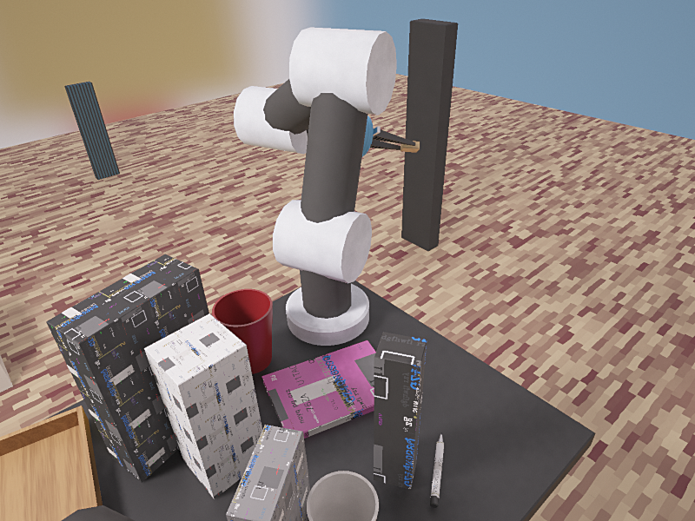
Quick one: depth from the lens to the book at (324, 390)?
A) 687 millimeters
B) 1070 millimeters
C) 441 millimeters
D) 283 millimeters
A
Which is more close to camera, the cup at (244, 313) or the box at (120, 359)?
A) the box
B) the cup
A
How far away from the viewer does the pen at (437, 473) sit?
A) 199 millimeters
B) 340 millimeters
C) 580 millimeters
C
